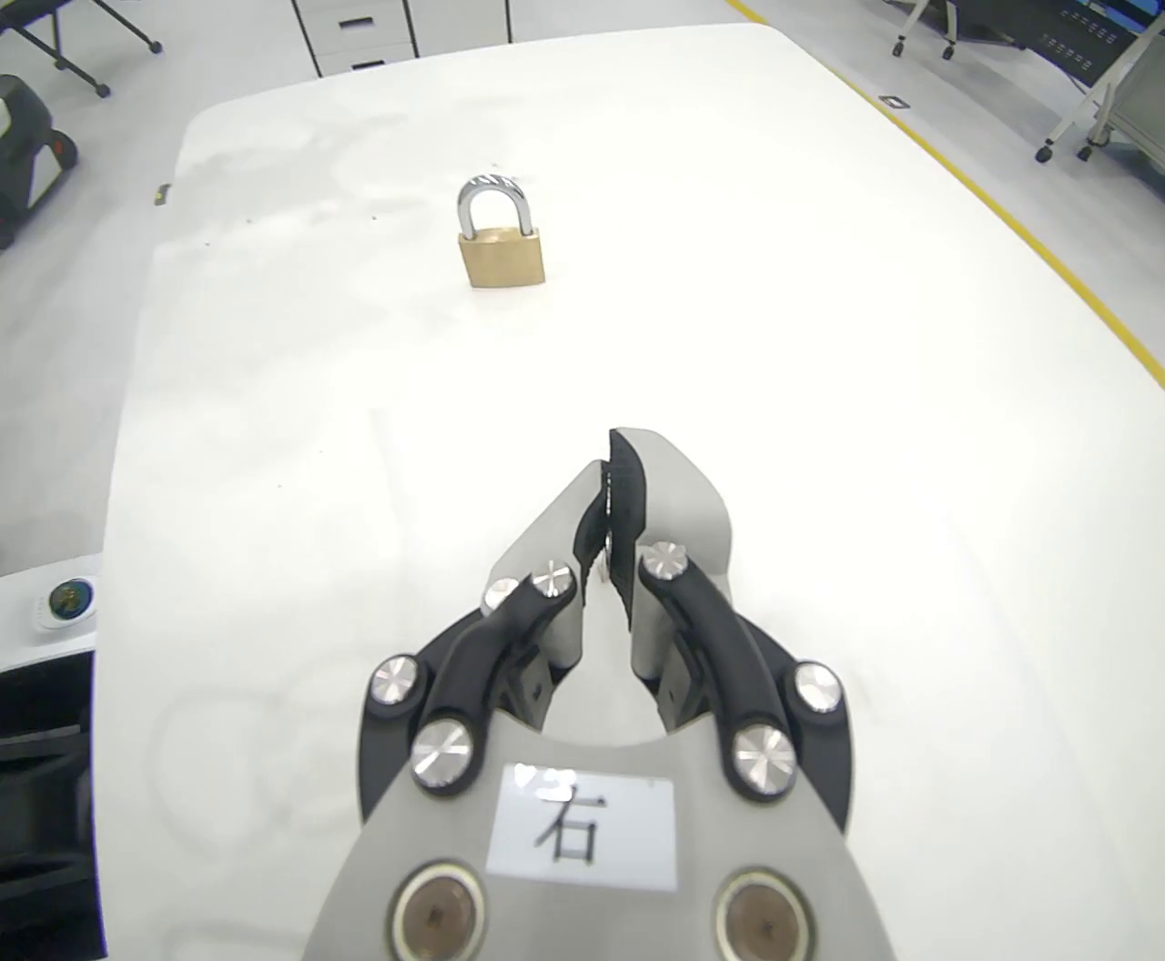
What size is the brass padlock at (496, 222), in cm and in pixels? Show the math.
Physical size ~ 5.7 cm
Edges: (490, 175), (505, 287)
Apparent size = sqrt((505 - 490)**2 + (287 - 175)**2) = 113 px
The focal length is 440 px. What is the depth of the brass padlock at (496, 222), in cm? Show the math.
Distance = focal length * physical size / apparent size = 440 * 5.7 / 113 = 22.2 cm
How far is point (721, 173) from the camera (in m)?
0.308
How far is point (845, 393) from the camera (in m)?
0.221
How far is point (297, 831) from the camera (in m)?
0.139
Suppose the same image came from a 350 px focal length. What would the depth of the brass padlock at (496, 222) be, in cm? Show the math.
Distance = focal length * physical size / apparent size = 350 * 5.7 / 113 = 17.7 cm
